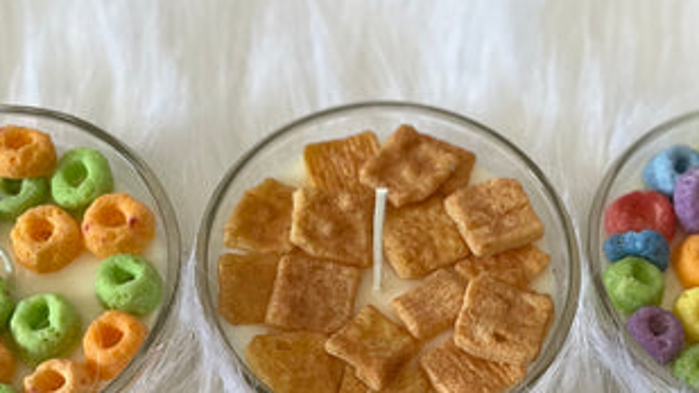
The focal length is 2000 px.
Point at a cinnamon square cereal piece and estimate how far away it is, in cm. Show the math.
Location: (467, 376)
Edge pixels: (421, 364), (514, 385)
Size in pixels = √((514 - 421)² + (385 - 364)²) = 95 px
Physical size ≈ 2.4 cm
Distance from the camera = focal length × physical size / size in pixels = 2000 × 2.4 / 95 = 50.5 cm
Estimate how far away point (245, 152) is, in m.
0.539
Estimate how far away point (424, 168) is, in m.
0.531
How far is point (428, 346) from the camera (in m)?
0.513
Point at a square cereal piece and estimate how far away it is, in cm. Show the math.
Location: (494, 215)
Edge pixels: (444, 204), (541, 229)
Size in pixels = √((541 - 444)² + (229 - 204)²) = 100 px
Physical size ≈ 2.6 cm
Distance from the camera = focal length × physical size / size in pixels = 2000 × 2.6 / 100 = 52.0 cm
